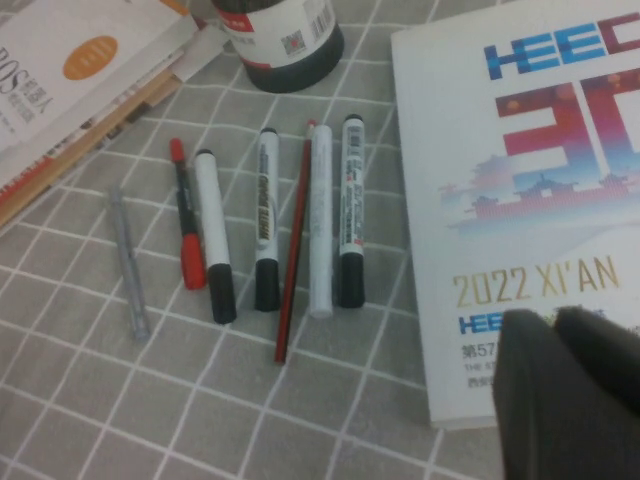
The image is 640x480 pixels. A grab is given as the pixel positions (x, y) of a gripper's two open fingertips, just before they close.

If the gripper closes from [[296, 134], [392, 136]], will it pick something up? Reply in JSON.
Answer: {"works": false, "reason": "off_balance"}

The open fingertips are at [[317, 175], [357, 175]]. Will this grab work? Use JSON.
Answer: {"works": false, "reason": "too_narrow"}

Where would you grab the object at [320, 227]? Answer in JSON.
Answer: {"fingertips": [[295, 215], [378, 212]]}

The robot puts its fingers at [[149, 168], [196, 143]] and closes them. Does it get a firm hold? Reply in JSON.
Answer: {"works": false, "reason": "misses"}

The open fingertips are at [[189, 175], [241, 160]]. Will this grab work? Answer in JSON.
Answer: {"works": false, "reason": "off_balance"}

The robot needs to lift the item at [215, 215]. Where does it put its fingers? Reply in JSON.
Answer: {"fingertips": [[193, 239], [242, 222]]}

